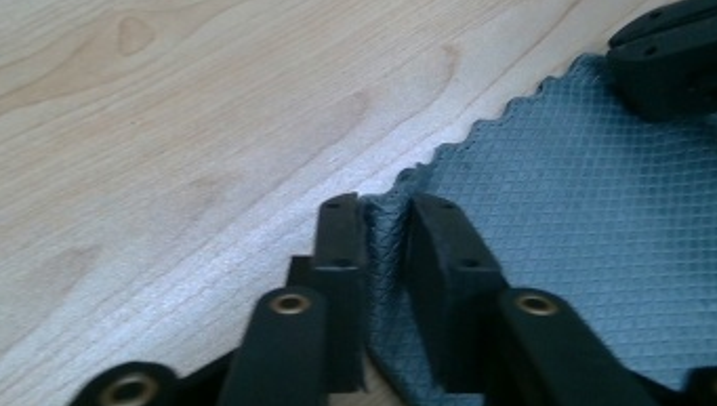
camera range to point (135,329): 10.3 cm
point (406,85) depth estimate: 13.7 cm
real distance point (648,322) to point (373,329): 5.8 cm
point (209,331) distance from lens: 10.4 cm
